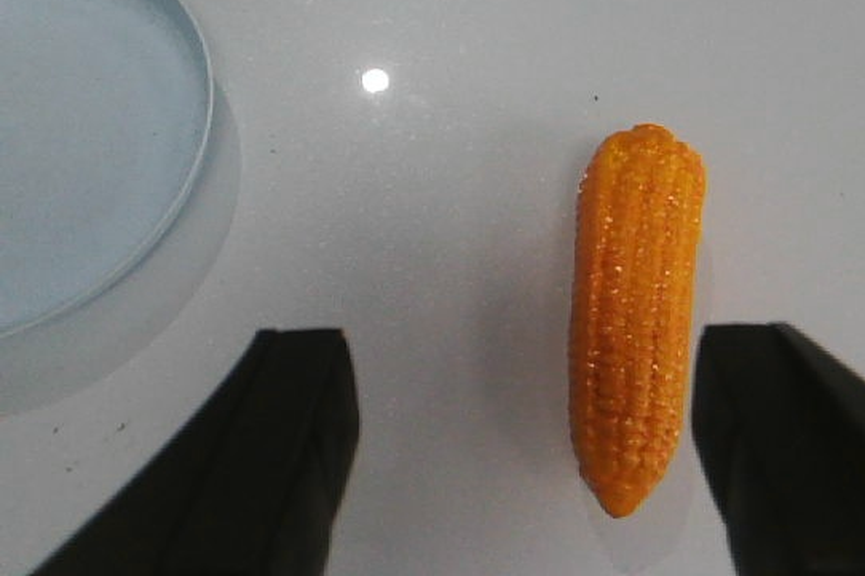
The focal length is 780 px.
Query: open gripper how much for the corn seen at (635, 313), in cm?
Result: 4.2 centimetres
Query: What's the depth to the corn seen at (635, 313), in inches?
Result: 10.5 inches
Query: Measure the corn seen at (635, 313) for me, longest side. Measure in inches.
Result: 5.5 inches
